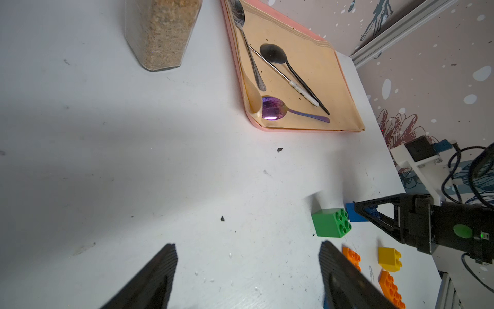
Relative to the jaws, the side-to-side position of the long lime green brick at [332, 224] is 12.5 cm to the right.
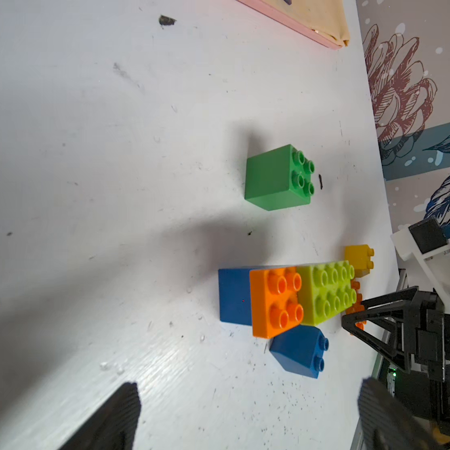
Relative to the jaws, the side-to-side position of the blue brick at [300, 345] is 4.2 cm to the right.
